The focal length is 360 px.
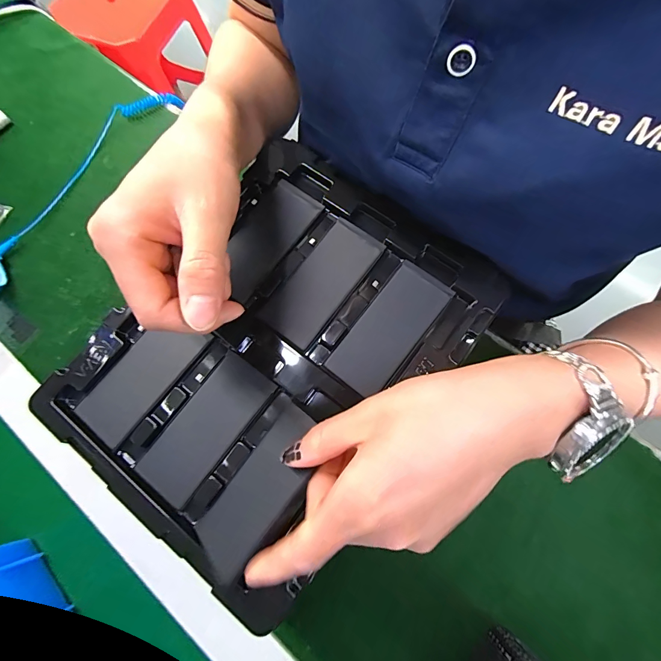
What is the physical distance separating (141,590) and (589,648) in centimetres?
38.1

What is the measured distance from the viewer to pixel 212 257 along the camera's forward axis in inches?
6.52

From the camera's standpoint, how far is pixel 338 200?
27.7 centimetres

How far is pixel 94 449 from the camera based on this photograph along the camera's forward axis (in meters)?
0.24

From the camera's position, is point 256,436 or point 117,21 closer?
point 256,436

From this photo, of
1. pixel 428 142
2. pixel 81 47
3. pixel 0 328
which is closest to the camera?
pixel 428 142

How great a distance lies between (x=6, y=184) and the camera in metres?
0.39

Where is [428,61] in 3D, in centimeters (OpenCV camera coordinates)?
(4.4, -12.2, 16.1)

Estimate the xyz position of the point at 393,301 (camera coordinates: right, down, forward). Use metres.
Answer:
(0.045, -0.021, 0.257)

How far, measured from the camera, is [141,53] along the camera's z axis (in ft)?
2.94

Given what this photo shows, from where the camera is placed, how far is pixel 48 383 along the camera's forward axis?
246 mm

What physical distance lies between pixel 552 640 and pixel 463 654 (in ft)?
0.20

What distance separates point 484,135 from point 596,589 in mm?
323

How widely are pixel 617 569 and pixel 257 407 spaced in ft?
0.96

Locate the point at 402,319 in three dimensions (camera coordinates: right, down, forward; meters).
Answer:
(0.051, -0.008, 0.253)

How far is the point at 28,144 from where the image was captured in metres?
0.40

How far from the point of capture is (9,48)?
0.44m

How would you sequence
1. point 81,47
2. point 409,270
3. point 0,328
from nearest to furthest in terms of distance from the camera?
point 409,270, point 0,328, point 81,47

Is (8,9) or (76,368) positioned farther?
(8,9)

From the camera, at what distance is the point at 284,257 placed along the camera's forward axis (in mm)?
268

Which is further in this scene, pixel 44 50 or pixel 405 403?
pixel 44 50

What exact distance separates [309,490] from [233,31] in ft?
1.25

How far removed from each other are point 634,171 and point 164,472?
0.983 ft
